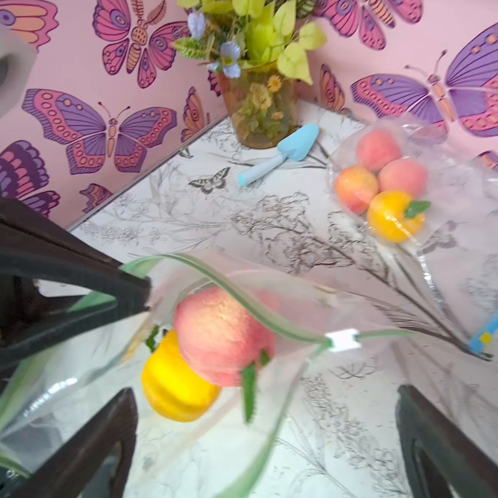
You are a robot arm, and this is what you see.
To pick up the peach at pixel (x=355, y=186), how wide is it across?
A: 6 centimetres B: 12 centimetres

A

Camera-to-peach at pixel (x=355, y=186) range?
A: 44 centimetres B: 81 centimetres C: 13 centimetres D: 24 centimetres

A

